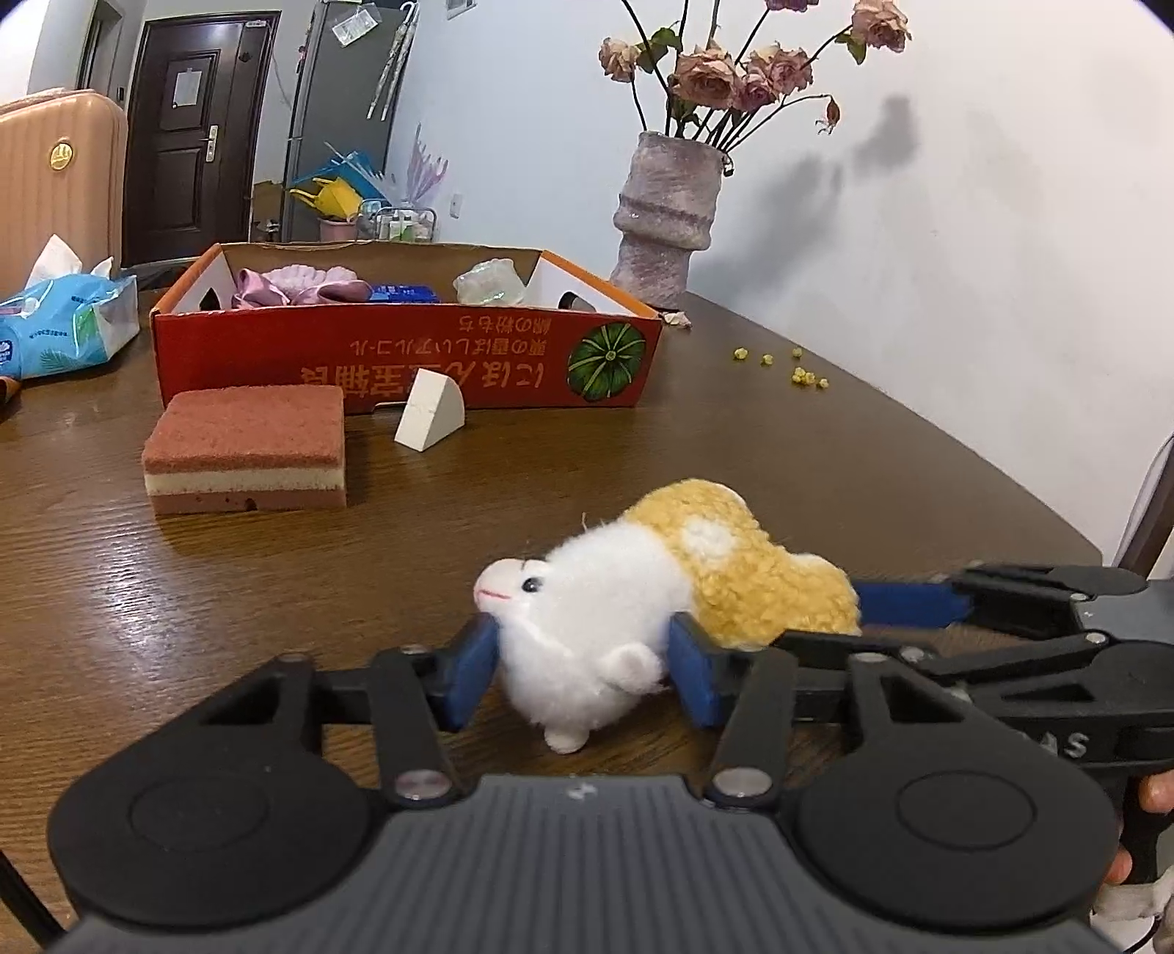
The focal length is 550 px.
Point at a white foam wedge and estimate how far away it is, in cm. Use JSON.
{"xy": [430, 401], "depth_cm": 28.3}
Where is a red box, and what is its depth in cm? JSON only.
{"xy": [404, 364], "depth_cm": 29.5}
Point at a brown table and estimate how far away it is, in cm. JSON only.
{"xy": [808, 470], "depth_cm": 37.3}
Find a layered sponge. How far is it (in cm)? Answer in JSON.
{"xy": [246, 448], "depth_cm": 20.1}
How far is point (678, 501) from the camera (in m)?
0.187
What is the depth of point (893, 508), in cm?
35.7
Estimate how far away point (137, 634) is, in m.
0.143
